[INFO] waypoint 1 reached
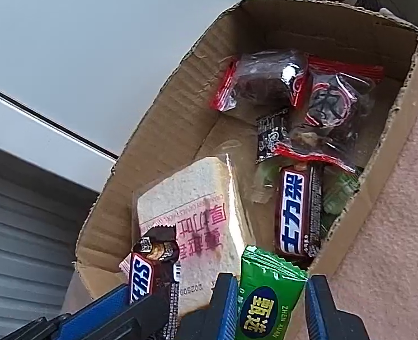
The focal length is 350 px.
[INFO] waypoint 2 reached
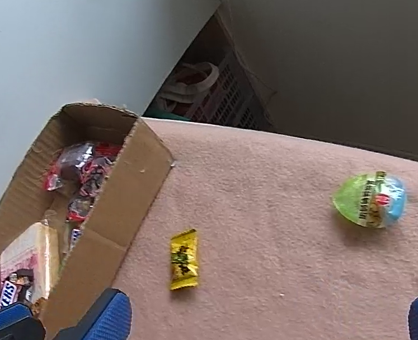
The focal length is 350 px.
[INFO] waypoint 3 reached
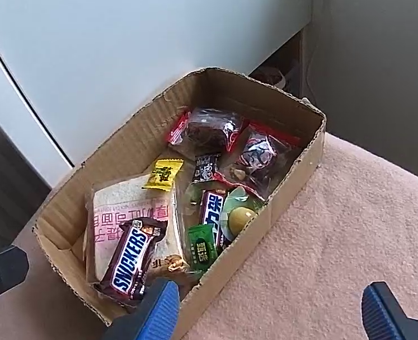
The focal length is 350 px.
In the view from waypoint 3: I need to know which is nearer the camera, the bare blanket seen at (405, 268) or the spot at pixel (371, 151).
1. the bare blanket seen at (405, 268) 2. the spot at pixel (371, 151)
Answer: 1. the bare blanket seen at (405, 268)
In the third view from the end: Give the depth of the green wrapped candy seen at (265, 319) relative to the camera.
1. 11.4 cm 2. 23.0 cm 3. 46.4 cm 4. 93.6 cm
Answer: 1. 11.4 cm
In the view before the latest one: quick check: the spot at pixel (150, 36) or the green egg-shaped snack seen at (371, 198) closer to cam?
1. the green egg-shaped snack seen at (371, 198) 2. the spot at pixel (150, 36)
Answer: 1. the green egg-shaped snack seen at (371, 198)
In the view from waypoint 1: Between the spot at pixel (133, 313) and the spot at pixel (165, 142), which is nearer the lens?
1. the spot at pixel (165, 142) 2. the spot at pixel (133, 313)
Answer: 2. the spot at pixel (133, 313)
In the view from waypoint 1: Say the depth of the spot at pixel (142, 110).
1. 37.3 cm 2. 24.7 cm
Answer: 1. 37.3 cm
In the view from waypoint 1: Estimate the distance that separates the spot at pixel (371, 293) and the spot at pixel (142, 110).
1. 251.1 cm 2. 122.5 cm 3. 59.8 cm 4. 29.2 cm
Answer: 4. 29.2 cm
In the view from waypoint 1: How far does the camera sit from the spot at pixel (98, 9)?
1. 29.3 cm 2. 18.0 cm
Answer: 1. 29.3 cm
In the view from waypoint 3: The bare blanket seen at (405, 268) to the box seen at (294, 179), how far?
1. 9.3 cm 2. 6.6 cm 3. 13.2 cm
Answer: 3. 13.2 cm
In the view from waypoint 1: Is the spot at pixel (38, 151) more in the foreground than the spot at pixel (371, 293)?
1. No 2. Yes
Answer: 1. No
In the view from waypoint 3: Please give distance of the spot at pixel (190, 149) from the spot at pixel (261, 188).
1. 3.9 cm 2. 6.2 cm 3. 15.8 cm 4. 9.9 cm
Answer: 4. 9.9 cm
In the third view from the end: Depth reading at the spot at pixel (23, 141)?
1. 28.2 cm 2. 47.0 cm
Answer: 1. 28.2 cm
